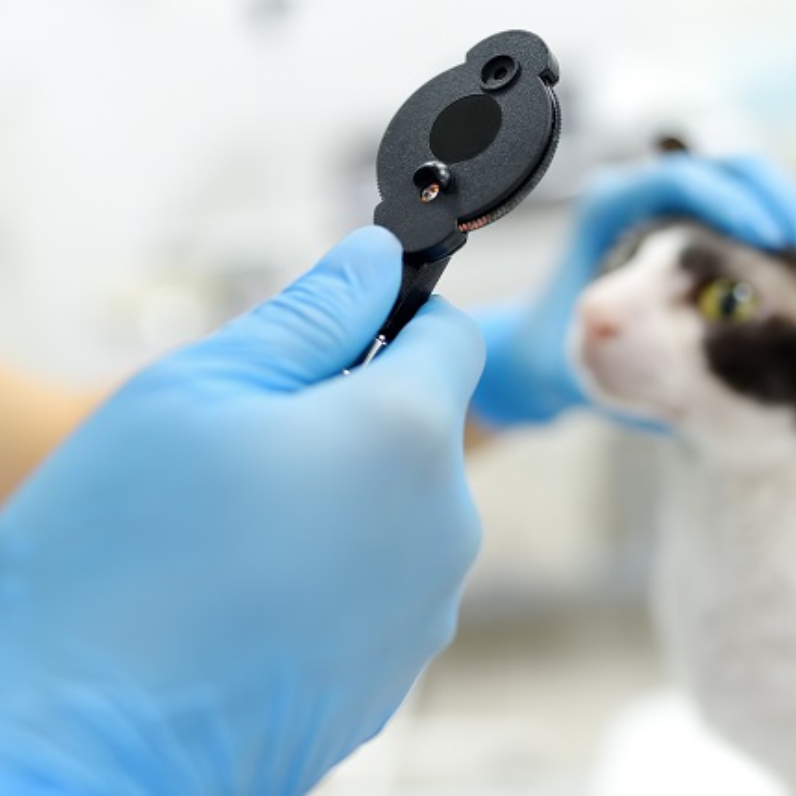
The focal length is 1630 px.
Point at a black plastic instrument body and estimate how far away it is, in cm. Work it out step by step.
Pixel: (465, 158)
Edges: (361, 361), (532, 36)
Apparent size = sqrt((532 - 361)^2 + (361 - 36)^2) = 367 px
Actual size ≈ 8.5 cm
Depth = focal length * actual size / apparent size = 1630 * 8.5 / 367 = 37.8 cm
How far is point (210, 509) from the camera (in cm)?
38.4
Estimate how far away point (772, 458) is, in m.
0.538
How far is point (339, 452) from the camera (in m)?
0.391
